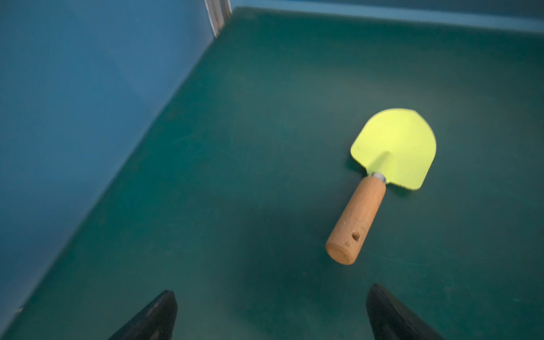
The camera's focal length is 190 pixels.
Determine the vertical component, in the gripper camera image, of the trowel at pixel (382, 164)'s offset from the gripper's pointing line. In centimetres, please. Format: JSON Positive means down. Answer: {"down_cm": -2.2}
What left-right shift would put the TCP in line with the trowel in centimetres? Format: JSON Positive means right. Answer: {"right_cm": 12.0}
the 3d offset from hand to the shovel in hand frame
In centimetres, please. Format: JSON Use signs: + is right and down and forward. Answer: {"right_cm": 13.8, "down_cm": -3.4, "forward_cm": 13.7}
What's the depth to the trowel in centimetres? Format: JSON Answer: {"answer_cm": 19.4}
